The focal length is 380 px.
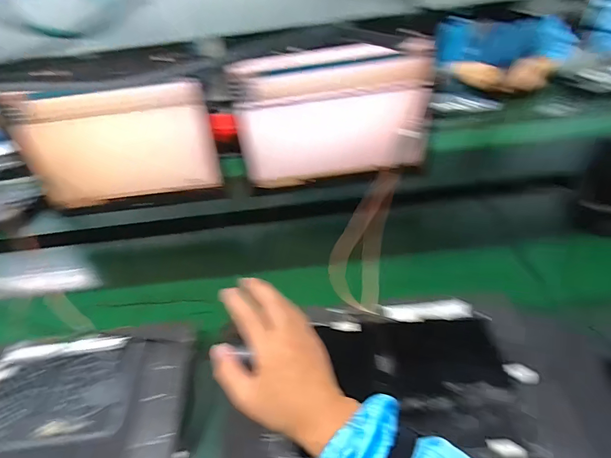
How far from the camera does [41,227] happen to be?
2.909ft

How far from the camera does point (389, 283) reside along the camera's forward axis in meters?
0.809

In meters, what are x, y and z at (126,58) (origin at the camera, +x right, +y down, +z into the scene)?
(-0.176, -0.167, 0.369)

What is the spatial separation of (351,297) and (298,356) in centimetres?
19.4

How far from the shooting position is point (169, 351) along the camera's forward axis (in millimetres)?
519

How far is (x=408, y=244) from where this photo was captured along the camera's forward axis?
2.652 ft

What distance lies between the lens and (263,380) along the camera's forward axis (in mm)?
369

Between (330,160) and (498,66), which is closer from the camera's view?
(330,160)

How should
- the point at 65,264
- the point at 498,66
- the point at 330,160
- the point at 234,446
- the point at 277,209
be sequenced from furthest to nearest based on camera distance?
the point at 498,66, the point at 65,264, the point at 277,209, the point at 330,160, the point at 234,446

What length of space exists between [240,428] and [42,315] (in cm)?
35.2

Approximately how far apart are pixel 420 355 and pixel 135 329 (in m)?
0.515

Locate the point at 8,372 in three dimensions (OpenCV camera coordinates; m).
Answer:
(-0.405, 0.196, 0.509)

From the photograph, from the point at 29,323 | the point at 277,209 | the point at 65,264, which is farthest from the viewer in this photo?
the point at 65,264

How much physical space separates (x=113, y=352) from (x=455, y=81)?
117.3cm

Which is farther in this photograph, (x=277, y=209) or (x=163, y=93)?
(x=277, y=209)

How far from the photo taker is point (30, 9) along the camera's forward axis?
307mm

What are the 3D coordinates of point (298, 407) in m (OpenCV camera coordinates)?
(-0.006, 0.170, 0.365)

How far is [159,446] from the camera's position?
0.435 m

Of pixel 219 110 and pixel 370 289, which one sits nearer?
pixel 370 289

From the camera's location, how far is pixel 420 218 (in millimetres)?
796

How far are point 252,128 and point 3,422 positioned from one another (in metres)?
0.553

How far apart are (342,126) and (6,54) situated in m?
0.510

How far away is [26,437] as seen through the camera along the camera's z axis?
441 millimetres
